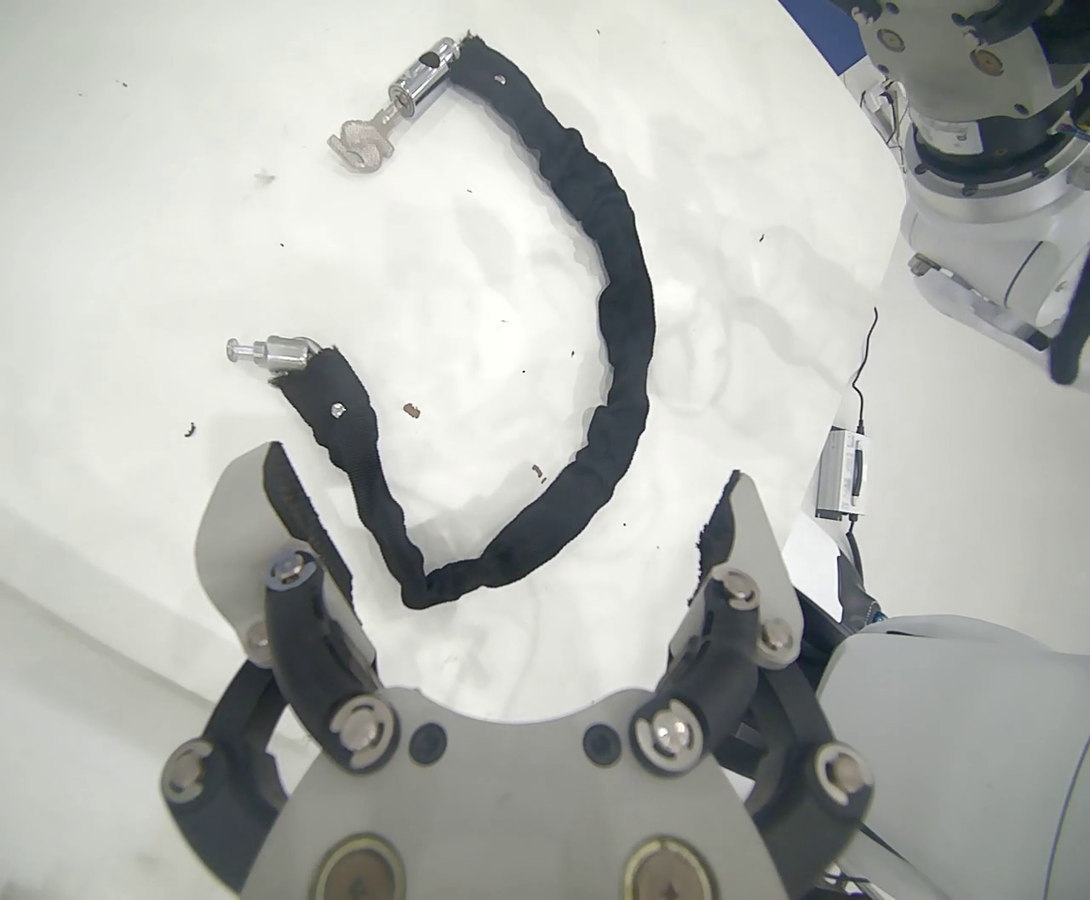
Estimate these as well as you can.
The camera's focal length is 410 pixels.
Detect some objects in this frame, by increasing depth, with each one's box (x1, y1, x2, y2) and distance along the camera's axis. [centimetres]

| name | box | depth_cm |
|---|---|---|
| black fabric chain lock | [275, 37, 655, 609] | 19.1 |
| white power adapter | [816, 429, 870, 520] | 117.4 |

